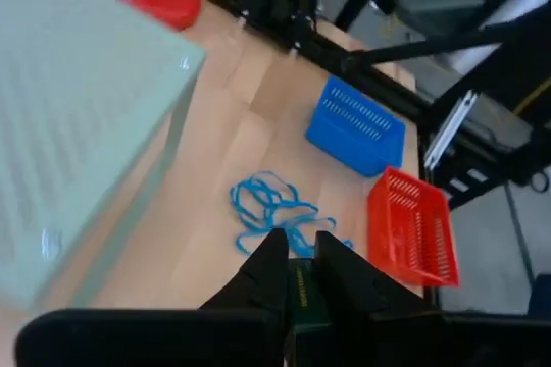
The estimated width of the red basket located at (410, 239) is 12 cm.
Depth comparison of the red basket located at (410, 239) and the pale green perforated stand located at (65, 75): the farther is the red basket.
